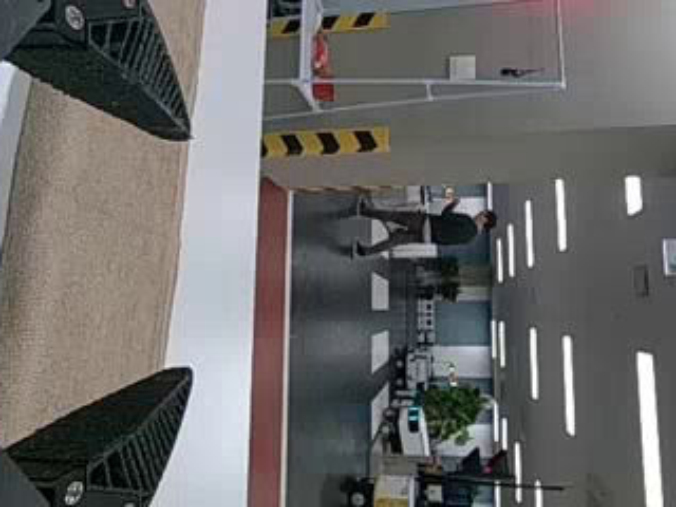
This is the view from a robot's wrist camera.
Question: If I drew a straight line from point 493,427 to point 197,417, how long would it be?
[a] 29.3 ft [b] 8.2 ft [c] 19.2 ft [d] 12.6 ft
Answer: [a]

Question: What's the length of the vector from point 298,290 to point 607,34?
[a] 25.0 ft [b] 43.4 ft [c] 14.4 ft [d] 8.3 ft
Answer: [d]

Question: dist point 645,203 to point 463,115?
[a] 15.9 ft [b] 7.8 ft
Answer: [b]

